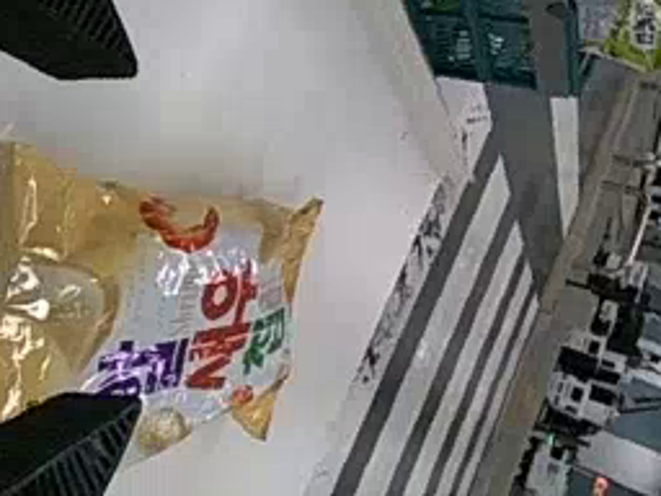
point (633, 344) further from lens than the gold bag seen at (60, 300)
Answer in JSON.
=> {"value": true}
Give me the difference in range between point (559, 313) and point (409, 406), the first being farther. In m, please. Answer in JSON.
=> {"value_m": 3.1}
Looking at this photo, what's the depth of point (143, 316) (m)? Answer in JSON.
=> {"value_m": 0.3}
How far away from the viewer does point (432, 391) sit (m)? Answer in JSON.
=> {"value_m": 3.7}
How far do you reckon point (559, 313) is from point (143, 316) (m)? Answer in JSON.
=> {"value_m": 6.8}
